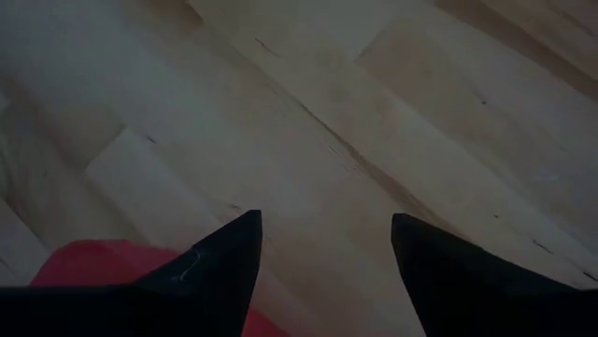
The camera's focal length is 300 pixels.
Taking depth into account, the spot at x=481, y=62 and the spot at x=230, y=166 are 18.1 centimeters apart.
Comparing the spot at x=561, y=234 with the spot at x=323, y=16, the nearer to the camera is the spot at x=561, y=234.
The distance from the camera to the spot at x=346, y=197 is 19.2 centimeters.
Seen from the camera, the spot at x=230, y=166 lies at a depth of 20.0 centimeters.
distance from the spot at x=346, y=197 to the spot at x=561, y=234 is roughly 13.0 centimeters
